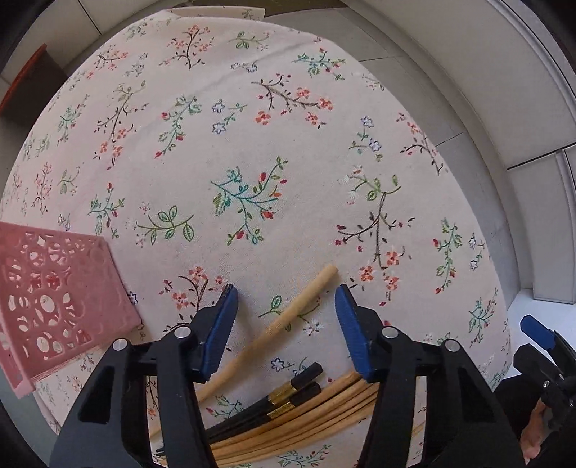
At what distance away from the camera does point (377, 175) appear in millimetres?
133

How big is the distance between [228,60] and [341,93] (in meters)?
0.096

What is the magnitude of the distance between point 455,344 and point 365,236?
0.274ft

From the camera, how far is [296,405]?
0.114m

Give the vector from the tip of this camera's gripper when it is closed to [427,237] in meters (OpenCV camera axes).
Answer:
(0.096, -0.033, 0.002)

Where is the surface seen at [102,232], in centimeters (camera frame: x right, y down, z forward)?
(-13.5, -0.2, 11.9)

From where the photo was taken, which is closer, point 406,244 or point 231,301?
point 231,301

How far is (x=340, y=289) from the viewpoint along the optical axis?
11.2 cm

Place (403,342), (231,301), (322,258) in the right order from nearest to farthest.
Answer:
(403,342) < (231,301) < (322,258)

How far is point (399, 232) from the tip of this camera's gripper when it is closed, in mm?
81

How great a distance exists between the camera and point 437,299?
0.130m

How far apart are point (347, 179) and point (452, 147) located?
20.92 inches

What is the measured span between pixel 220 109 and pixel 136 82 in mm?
100

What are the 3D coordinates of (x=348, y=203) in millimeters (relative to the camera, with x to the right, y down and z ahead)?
(36, -19, 130)

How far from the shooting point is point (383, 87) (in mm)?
140

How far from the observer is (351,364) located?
0.124 metres

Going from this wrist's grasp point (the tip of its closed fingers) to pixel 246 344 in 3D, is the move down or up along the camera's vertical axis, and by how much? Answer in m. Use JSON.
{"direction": "down", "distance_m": 0.031}

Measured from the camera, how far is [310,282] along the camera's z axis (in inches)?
4.96

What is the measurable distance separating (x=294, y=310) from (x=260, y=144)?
0.102 metres

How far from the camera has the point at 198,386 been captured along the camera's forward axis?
11.6 cm

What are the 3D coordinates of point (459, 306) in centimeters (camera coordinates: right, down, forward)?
(13.6, 5.7, 13.1)

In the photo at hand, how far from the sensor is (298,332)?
0.124m

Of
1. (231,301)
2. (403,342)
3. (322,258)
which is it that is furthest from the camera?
(322,258)

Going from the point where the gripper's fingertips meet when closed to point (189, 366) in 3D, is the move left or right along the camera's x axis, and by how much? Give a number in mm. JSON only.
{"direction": "left", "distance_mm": 34}

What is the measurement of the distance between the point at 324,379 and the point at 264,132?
165 millimetres

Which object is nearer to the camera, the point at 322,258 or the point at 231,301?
the point at 231,301
